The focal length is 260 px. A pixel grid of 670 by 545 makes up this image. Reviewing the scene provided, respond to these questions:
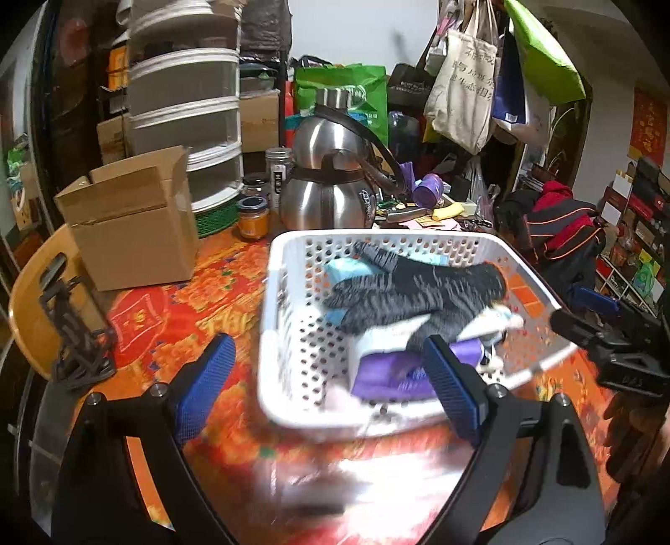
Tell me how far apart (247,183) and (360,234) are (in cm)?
29.8

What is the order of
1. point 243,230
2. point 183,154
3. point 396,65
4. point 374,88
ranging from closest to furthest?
point 183,154, point 243,230, point 374,88, point 396,65

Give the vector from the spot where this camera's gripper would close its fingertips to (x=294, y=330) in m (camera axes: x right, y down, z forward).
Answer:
(-0.042, 0.049, 0.186)

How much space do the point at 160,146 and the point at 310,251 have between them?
35.2 centimetres

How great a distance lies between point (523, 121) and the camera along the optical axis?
49.5 centimetres

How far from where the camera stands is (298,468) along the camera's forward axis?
0.623 ft

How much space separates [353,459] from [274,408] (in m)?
0.142

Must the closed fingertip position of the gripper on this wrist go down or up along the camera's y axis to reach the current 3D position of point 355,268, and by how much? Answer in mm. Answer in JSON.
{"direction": "up", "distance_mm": 31}

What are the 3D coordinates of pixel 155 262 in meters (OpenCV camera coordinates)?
(-0.276, -0.003, 0.345)

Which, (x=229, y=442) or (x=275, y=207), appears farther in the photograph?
(x=275, y=207)

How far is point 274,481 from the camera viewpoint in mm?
176

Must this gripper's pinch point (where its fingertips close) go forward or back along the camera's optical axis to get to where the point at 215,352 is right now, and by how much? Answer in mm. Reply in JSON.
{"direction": "back", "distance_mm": 36}

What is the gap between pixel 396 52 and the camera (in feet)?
3.282

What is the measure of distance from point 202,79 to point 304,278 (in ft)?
1.293

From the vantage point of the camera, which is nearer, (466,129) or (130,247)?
(130,247)

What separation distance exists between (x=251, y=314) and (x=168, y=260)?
16.4 centimetres

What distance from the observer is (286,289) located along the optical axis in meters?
0.280

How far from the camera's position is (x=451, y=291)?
21.9cm

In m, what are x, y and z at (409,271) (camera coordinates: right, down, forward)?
(0.086, 0.008, 0.264)

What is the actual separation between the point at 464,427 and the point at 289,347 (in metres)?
0.244

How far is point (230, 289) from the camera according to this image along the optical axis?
1.257ft

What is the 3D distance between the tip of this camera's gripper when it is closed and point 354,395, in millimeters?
129

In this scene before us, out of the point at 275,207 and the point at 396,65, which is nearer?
the point at 275,207

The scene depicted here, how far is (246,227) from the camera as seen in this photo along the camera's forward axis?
468 millimetres

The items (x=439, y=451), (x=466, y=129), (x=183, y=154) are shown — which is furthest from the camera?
(x=466, y=129)

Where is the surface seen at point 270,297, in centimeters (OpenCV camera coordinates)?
(-4.7, 2.7, 20.3)

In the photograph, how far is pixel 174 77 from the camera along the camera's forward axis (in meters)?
0.293
